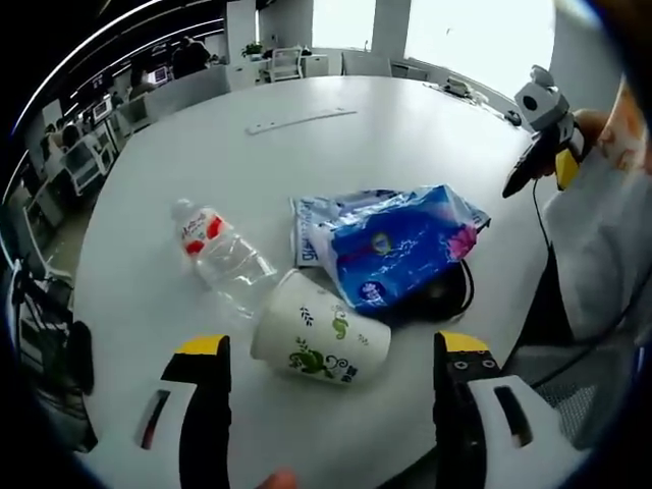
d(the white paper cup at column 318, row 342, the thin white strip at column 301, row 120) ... 0.484 m.
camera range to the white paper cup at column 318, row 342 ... 0.120 m.
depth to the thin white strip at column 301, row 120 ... 0.450 m.
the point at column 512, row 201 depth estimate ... 0.321 m.
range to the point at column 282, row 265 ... 0.215 m.
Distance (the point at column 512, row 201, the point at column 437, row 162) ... 0.186 m.
